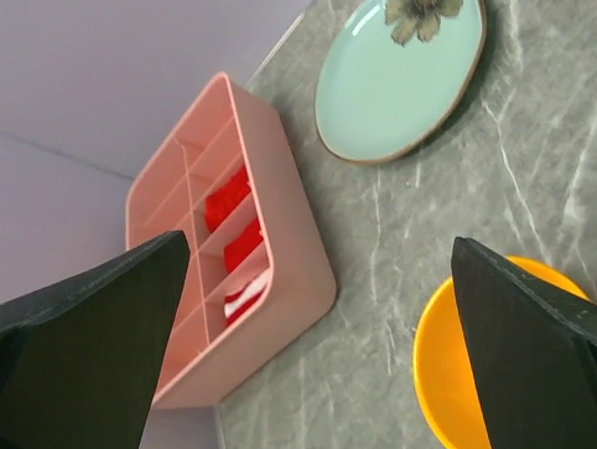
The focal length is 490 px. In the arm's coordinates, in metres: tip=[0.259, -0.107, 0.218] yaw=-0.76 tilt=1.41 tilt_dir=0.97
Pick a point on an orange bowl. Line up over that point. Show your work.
Orange bowl: at (442, 371)
Spot straight below the gripper: (570, 336)
Offset right in the picture: about -0.063 m
Offset up in the picture: about -0.019 m
Picture right, in the arm's axes = (cos(yaw), sin(yaw)) = (cos(-0.76), sin(-0.76)) = (0.725, -0.689)
Picture up, in the arm's axes = (-sin(yaw), cos(yaw)) = (0.689, 0.725)
Move = offset right * picture right + offset up * picture up = -0.063 * (0.725, -0.689) + (-0.019) * (0.689, 0.725) = (-0.059, 0.030) m
New position = tip + move = (0.259, -0.107) + (-0.059, 0.030) = (0.200, -0.077) m
Distance to move = sqrt((-0.059)^2 + 0.030^2) = 0.066 m
Lined up before moving (within 0.02 m)? 0.066 >= 0.02, so no
